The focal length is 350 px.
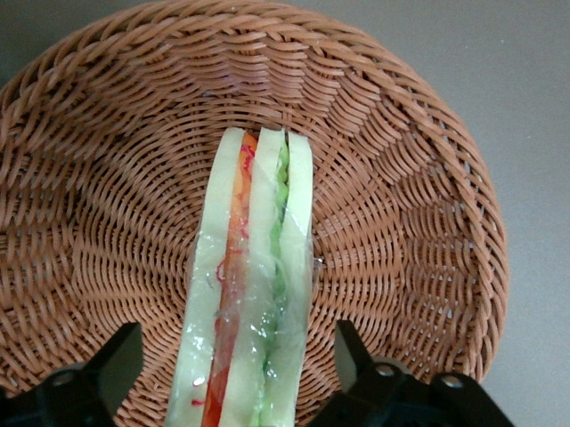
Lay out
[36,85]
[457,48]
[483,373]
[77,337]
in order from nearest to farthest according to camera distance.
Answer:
[36,85]
[483,373]
[457,48]
[77,337]

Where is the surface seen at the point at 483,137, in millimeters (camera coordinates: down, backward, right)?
(-51, -215, 122)

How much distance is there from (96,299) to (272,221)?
152mm

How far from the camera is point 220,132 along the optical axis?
0.20 m

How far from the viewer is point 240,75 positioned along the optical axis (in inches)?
7.26

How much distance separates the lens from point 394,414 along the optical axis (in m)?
0.09

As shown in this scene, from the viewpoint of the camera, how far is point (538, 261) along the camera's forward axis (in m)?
0.23

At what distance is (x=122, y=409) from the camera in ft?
0.75

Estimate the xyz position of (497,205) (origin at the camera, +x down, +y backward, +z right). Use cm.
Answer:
(-0.6, -16.7, 10.2)

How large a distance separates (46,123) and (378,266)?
20.0 centimetres

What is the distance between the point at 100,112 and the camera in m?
0.19

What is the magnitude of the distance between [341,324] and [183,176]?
0.13 metres

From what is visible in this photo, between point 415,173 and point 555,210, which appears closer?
point 415,173

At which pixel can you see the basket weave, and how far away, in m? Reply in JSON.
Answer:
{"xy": [108, 205], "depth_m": 0.214}

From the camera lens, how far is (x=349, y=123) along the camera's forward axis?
19.0 cm

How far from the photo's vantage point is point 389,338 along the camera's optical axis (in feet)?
0.74

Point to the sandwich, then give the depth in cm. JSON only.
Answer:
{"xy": [254, 294], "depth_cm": 13.6}

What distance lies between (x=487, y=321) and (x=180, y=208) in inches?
7.24

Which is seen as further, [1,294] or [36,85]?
[1,294]
